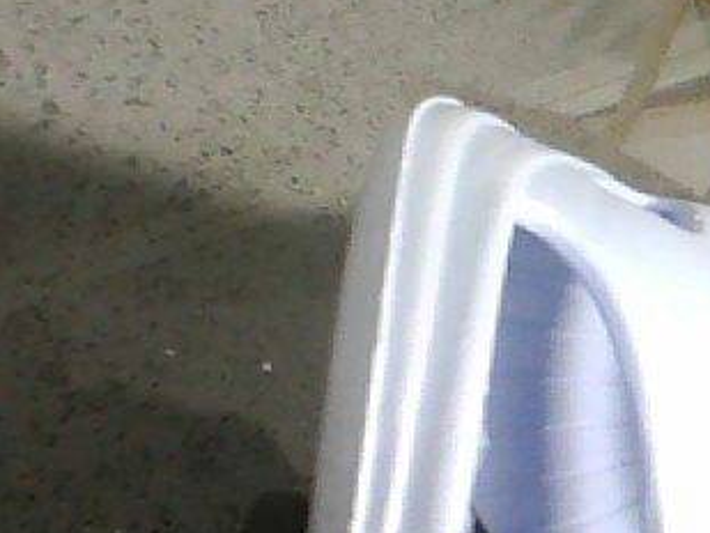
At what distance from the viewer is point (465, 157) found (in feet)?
0.404

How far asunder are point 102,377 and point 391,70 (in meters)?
0.197

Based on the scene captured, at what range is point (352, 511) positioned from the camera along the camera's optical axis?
9.5 centimetres

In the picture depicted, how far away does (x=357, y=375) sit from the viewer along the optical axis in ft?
0.336

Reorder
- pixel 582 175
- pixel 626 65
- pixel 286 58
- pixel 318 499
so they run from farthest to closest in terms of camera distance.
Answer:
pixel 626 65, pixel 286 58, pixel 582 175, pixel 318 499

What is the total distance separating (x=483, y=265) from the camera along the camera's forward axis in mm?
114

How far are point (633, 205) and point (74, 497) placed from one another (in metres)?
0.132

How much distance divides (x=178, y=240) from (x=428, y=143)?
163 mm

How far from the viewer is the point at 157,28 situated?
0.291 m

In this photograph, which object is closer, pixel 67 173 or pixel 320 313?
pixel 67 173

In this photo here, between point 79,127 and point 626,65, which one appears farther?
point 626,65

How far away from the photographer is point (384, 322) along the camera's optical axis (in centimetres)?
10.4

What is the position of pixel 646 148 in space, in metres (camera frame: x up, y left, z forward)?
(0.070, -0.173, 0.671)

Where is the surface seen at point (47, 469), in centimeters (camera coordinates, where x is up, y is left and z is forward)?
(-4.0, 6.1, 22.5)

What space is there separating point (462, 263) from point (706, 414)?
5.0cm

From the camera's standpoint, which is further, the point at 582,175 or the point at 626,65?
the point at 626,65

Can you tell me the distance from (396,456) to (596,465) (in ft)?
0.241

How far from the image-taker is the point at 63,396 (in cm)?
23.3

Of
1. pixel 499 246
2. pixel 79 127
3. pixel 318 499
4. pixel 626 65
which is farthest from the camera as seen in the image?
pixel 626 65

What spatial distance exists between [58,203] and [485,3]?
0.989 ft

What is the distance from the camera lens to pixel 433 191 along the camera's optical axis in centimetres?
11.7

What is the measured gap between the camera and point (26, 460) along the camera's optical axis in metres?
0.221

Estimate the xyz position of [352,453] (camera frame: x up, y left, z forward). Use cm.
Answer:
(-1.6, 0.0, 9.8)
